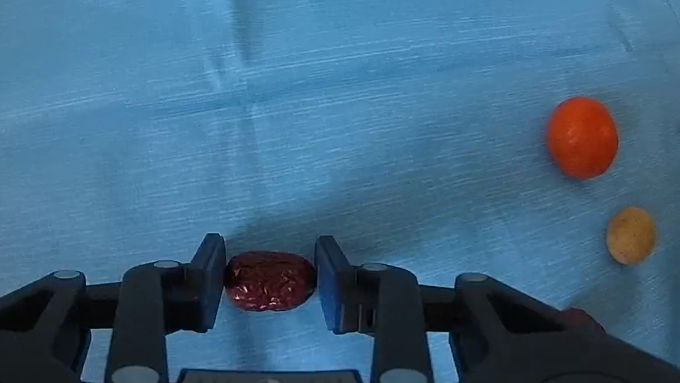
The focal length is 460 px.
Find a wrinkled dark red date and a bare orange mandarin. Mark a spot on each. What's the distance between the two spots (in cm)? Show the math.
Wrinkled dark red date: pixel (269, 282), depth ≈ 13.4 cm
Bare orange mandarin: pixel (582, 137), depth ≈ 16.3 cm
Difference across the image ≈ 14.0 cm
Depth difference = 16.3 - 13.4 = 2.9 cm
Straight-line distance = sqrt(difference across the image^2 + depth difference^2) = sqrt(14.0^2 + 2.9^2) = 14.3 cm
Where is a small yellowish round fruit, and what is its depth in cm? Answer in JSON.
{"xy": [631, 234], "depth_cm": 15.1}
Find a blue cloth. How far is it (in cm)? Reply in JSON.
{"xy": [224, 92], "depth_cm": 18.5}
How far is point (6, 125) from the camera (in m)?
0.175
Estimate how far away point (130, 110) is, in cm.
18.1
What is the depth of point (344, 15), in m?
0.203
